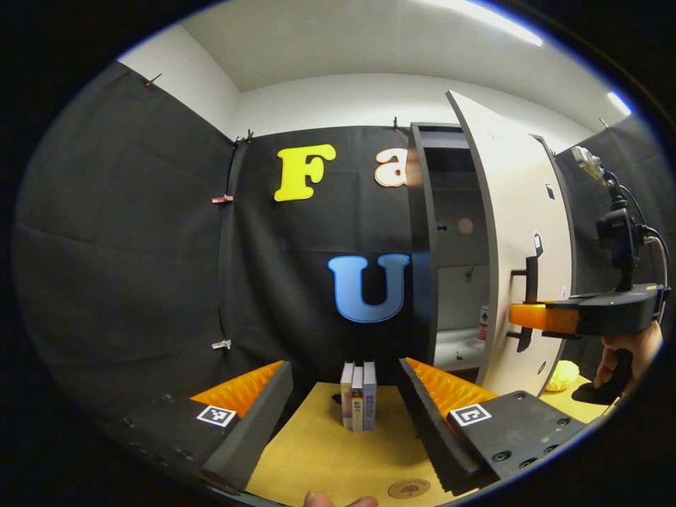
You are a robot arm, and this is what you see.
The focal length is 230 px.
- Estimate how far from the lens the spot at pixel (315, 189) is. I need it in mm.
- 954 mm.
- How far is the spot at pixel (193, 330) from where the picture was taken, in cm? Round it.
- 68 cm.
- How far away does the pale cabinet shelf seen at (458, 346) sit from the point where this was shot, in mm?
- 504 mm.
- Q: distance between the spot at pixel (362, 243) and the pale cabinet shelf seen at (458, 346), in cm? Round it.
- 57 cm.
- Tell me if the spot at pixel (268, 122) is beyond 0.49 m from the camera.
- Yep.
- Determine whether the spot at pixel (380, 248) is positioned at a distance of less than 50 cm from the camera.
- Nope.
